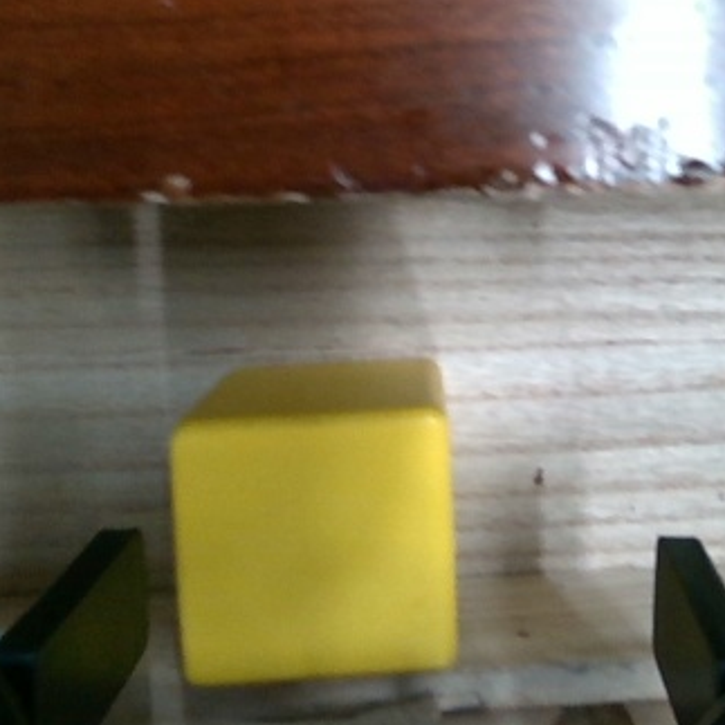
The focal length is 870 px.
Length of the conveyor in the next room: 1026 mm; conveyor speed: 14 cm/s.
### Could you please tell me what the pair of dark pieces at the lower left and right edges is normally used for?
They are normally used for grasping and holding objects.

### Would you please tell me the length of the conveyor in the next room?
The conveyor in the next room is 1026 mm long.

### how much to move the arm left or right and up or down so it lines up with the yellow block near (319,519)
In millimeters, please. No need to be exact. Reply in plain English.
Aligning the claw with the yellow block near (319,519) in the gripper's frame takes 15 millimetres left and 13 millimetres up.

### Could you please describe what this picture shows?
A plain yellow block sits on a pale, wood-grained surface, with a glossy reddish-brown wooden edge above it and a dark gripper finger on either side.

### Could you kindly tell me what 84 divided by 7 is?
It is 12.

